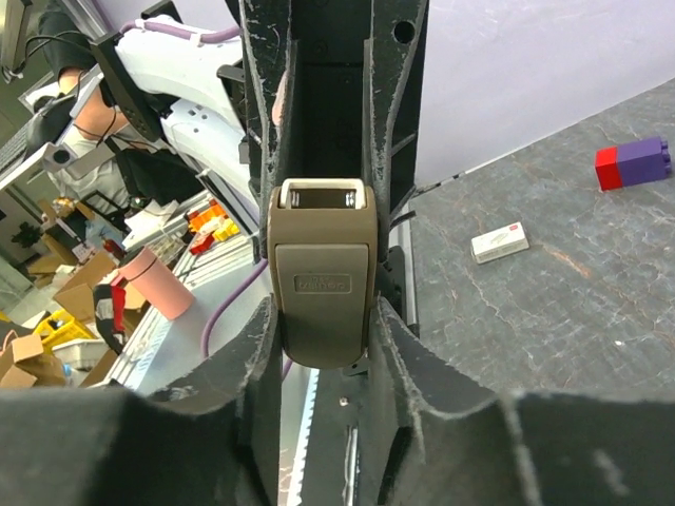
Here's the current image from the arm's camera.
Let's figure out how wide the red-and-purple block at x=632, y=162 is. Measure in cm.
roughly 4.2 cm
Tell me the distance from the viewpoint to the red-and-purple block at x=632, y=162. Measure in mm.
roughly 447 mm
